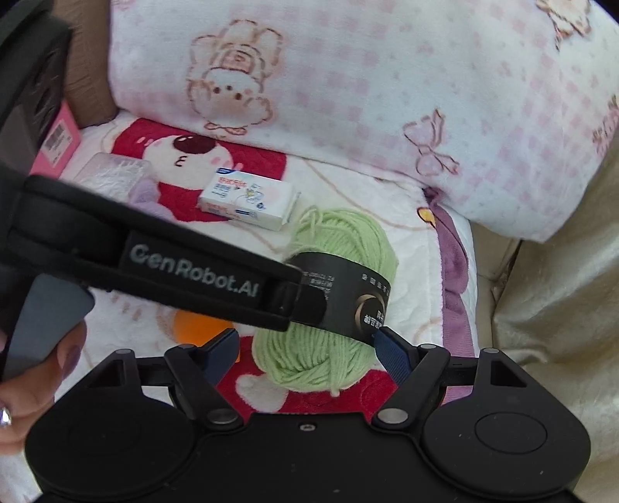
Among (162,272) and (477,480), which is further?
(162,272)

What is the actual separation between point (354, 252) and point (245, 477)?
0.117 m

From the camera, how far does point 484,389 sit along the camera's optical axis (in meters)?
0.060

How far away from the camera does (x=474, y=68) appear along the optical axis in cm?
18.0

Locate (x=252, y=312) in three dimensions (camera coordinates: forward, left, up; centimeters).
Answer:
(8.1, 1.5, -1.2)

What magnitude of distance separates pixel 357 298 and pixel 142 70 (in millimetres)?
334

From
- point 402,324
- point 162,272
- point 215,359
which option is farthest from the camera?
point 402,324

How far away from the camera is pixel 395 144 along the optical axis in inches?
10.36

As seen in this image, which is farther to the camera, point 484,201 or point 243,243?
point 484,201

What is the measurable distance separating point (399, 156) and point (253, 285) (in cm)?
25.2

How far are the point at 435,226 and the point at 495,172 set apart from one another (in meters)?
0.095

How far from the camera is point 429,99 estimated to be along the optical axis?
0.717 feet

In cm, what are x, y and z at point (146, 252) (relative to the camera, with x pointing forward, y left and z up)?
(5.9, 3.7, 0.4)

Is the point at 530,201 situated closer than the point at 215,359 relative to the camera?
No

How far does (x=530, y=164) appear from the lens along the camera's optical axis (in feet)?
0.743

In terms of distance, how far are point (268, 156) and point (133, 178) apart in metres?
0.143

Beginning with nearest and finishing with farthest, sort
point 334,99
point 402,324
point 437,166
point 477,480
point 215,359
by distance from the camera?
point 477,480
point 215,359
point 402,324
point 334,99
point 437,166

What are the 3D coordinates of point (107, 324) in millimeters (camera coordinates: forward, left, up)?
(192, 162, -45)

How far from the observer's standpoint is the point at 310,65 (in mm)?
219

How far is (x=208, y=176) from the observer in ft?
0.892

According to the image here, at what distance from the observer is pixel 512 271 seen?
0.477 m

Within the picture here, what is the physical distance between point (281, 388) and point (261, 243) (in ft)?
0.391

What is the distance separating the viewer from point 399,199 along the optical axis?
0.290 meters
